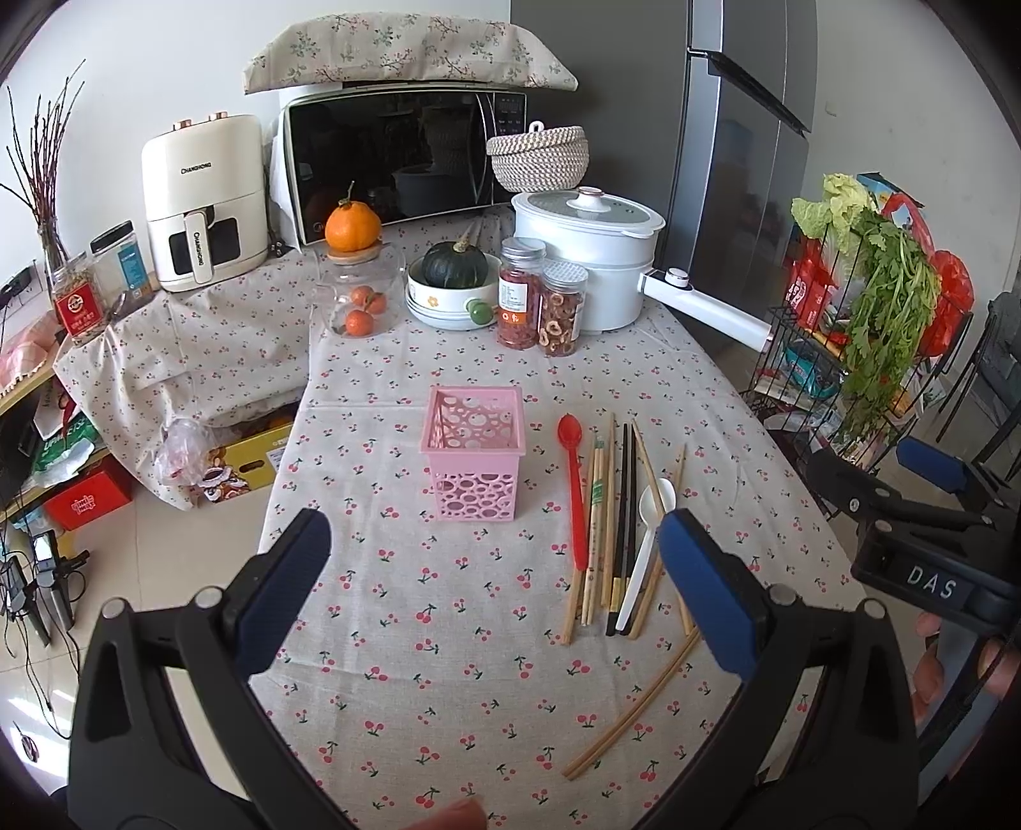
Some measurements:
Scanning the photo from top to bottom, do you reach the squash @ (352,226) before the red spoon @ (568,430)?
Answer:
yes
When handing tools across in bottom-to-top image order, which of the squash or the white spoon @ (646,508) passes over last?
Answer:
the squash
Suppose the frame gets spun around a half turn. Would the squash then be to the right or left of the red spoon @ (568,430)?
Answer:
right
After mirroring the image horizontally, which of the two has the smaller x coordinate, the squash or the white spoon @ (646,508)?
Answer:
the white spoon
